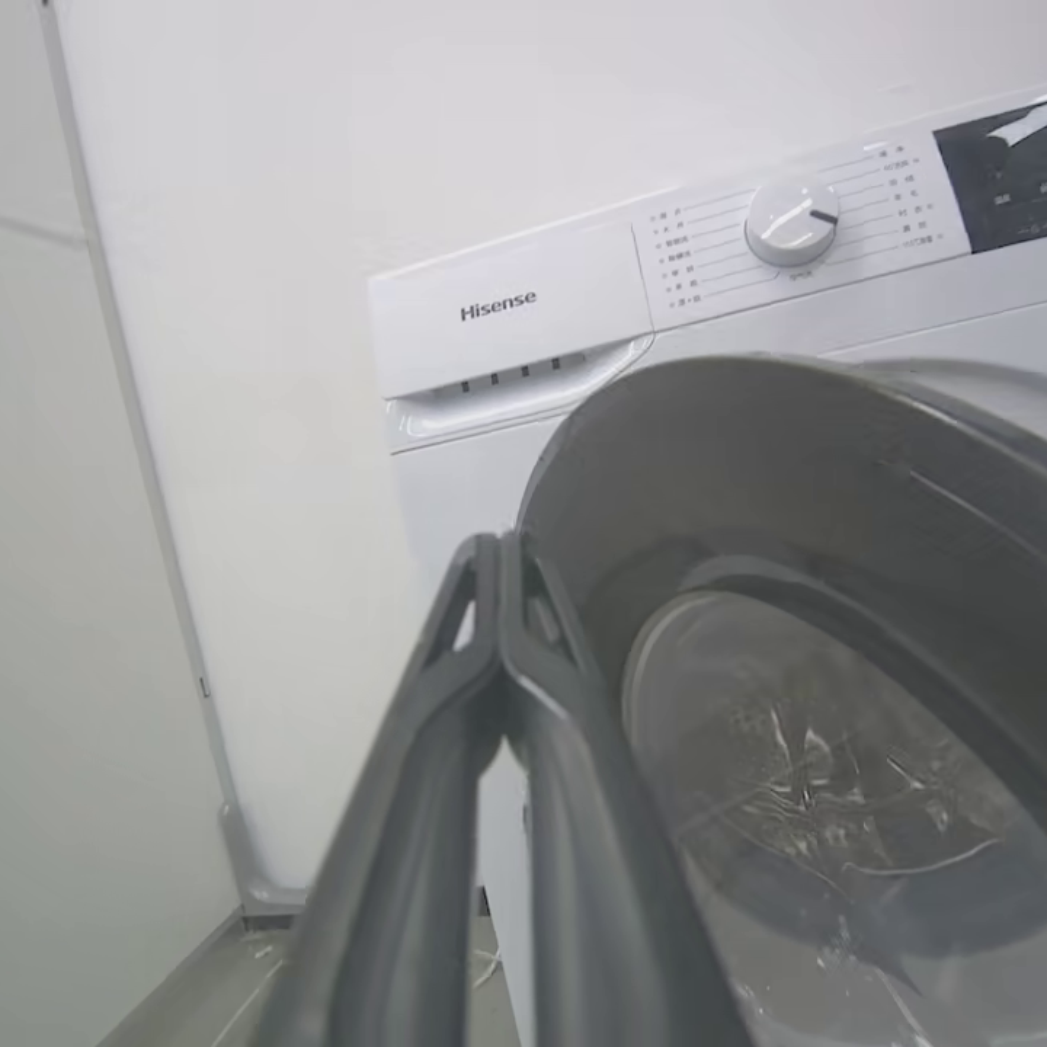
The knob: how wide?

approx. 0.058 m

